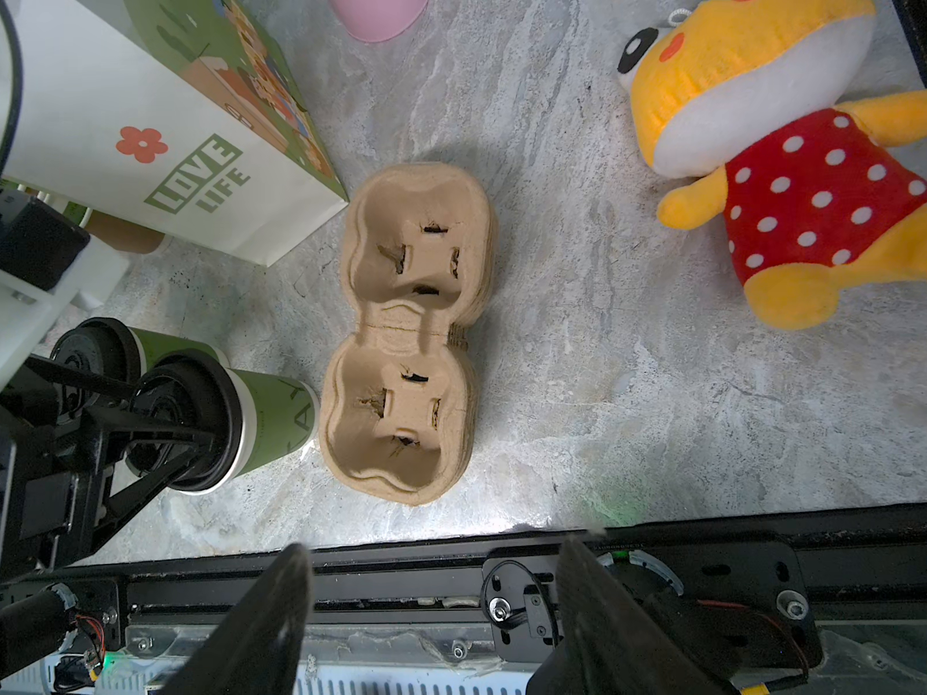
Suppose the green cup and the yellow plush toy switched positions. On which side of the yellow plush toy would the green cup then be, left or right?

Right

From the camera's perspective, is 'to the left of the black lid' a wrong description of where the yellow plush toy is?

Yes

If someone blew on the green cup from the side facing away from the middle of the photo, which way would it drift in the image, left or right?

Right

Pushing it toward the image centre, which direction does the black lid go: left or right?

Right

